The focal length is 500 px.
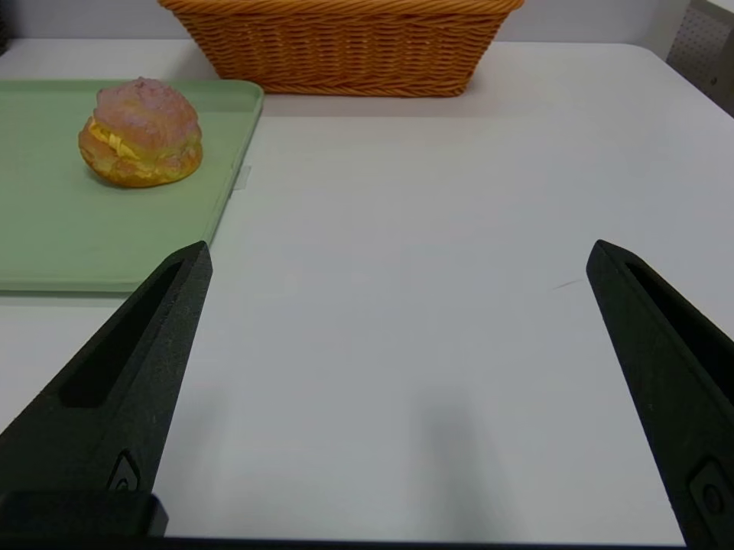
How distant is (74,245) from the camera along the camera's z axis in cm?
28.9

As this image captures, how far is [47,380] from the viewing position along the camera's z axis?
8.59 inches

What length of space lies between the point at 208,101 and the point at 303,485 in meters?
0.36

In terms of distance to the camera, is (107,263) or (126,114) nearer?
(107,263)

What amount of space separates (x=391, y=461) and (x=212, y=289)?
13.2cm

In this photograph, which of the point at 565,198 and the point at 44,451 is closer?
the point at 44,451

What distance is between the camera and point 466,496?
18.6 cm

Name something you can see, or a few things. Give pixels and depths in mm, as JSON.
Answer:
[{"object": "pinkish bun", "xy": [141, 132], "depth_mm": 311}]

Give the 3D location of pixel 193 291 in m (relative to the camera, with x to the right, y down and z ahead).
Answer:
(-0.038, 0.004, 0.106)

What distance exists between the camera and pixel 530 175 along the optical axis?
0.36 m

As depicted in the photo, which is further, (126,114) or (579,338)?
(126,114)

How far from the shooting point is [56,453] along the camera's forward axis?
63 millimetres

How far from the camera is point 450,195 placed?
33.7 cm

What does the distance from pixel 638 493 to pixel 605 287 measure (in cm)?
12.0

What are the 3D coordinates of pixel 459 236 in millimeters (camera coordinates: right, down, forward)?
(56, -23, 304)

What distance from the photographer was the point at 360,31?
0.40m

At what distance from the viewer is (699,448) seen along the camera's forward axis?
3.07 inches

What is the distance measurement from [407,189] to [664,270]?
0.16 m
